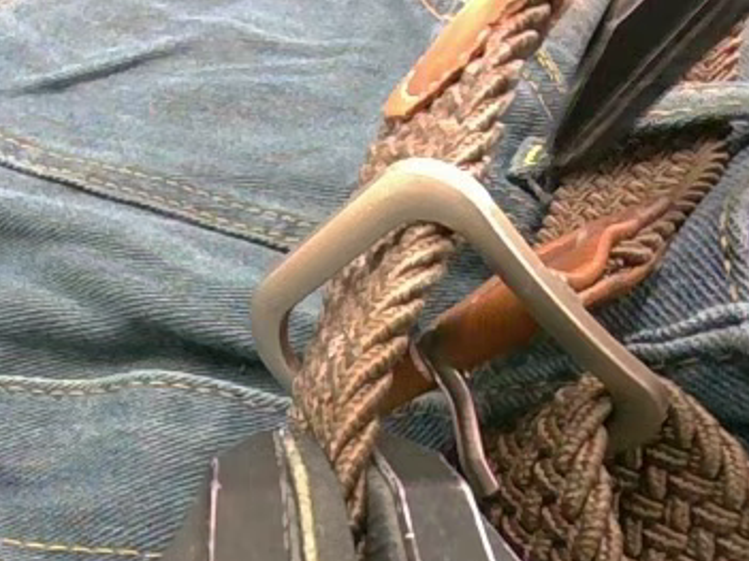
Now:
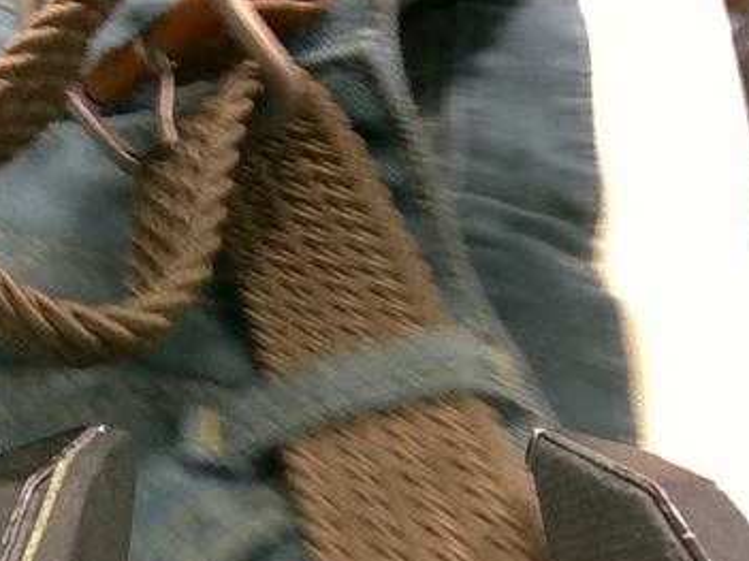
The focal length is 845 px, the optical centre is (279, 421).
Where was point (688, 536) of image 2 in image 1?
on the gripper
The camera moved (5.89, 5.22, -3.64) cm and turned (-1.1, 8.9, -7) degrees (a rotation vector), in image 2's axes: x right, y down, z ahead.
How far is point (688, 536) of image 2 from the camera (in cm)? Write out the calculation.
Same point in image 1: it moves with the camera, so can't triangulate
Estimated depth ≈ 6.7 cm
